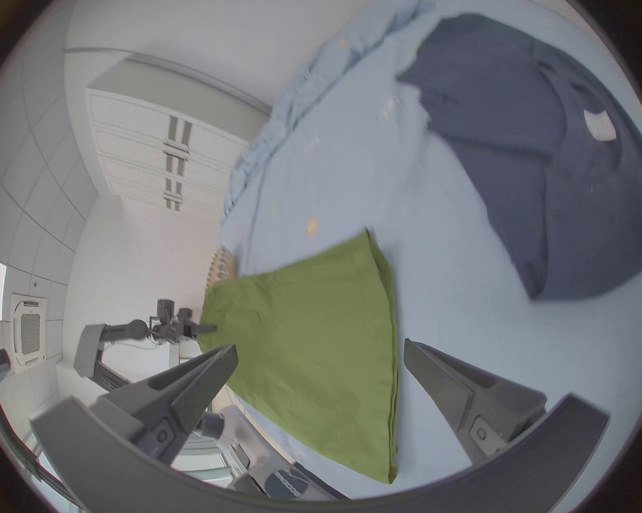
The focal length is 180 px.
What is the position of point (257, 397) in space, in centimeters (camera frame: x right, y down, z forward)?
(-11.6, 26.0, 26.9)

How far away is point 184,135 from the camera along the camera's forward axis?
3.328 feet

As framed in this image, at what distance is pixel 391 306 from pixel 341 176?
222mm

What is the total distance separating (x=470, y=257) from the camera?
5.10 inches

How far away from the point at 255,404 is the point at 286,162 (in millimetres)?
617

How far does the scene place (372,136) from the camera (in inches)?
9.86

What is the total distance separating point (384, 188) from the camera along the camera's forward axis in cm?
21.6

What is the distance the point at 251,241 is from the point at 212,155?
1.263 m

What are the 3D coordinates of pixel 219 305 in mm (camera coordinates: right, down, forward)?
(-292, 141, 467)

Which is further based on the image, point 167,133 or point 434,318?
point 167,133

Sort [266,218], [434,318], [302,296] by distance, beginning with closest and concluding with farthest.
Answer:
1. [434,318]
2. [302,296]
3. [266,218]

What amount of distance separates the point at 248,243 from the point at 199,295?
10.430ft

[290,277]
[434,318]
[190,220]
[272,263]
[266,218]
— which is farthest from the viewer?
[190,220]

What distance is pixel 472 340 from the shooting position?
113mm

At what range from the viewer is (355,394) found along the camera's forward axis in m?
0.171

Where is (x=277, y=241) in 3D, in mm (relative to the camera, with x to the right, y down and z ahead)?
(-105, -37, 422)

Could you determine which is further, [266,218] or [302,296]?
[266,218]

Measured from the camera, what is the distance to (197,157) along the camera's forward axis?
4.095ft

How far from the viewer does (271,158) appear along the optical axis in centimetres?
66.6

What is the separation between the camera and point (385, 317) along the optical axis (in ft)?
0.576

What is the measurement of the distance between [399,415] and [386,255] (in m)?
0.171

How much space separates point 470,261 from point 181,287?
3.747 meters

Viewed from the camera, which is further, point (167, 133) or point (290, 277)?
point (167, 133)
